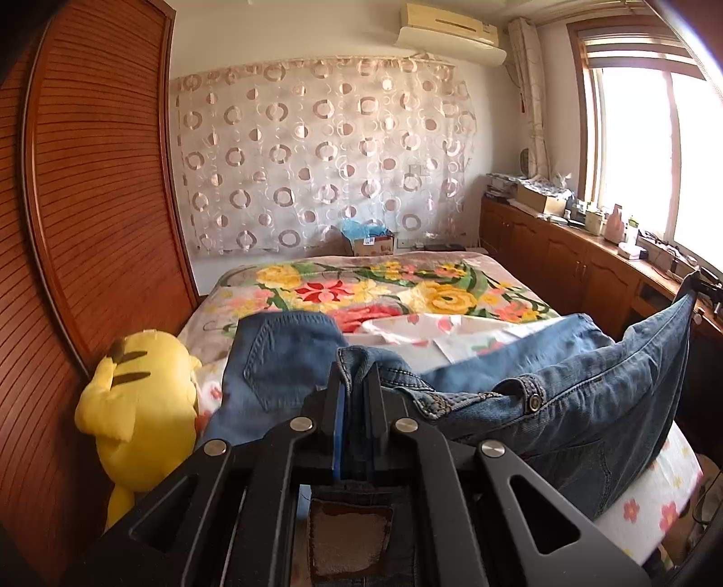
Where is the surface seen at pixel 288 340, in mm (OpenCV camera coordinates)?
(-85, 45, 344)

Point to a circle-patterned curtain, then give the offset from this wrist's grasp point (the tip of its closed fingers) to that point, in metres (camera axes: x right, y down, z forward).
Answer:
(316, 153), offset (-0.267, -1.062, 1.558)

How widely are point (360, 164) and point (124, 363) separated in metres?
1.821

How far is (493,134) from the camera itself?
5.684 feet

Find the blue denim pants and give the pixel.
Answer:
[564,406]

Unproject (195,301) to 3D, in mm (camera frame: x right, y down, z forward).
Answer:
(-714, -13, 1103)

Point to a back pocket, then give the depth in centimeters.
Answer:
(280, 361), 32.4 centimeters

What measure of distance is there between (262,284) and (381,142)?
51.81 inches

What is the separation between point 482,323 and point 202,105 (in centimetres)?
206.8

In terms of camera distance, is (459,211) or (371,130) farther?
(459,211)

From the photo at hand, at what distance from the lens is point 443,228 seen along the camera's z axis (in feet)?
6.720

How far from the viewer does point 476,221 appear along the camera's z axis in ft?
6.774

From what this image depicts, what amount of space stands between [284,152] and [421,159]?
0.967 meters

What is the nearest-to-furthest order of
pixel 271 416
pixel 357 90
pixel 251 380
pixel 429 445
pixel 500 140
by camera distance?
pixel 429 445 → pixel 271 416 → pixel 251 380 → pixel 357 90 → pixel 500 140

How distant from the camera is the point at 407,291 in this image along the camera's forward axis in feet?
3.736

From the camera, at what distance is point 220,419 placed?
9.47 inches

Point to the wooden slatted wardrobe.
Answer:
(91, 203)

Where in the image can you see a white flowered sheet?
(429, 334)

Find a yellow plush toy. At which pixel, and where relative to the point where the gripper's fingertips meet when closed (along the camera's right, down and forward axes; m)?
(135,406), offset (-0.374, 0.139, 0.210)

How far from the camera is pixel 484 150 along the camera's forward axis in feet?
5.886

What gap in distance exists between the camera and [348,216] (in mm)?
1952

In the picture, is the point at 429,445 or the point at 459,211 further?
the point at 459,211

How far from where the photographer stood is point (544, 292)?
1481mm
